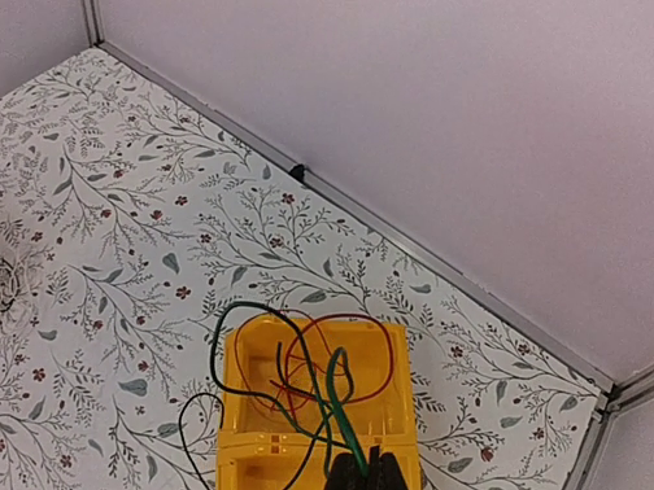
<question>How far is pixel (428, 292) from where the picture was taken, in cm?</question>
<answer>54.0 centimetres</answer>
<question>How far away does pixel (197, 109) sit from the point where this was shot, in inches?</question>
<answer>27.4 inches</answer>
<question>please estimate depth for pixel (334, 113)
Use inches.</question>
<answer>21.7 inches</answer>
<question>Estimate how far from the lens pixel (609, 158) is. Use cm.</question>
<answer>35.1 centimetres</answer>
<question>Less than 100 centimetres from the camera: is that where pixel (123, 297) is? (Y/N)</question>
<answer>Y</answer>
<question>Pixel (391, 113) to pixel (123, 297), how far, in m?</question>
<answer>0.380 metres</answer>
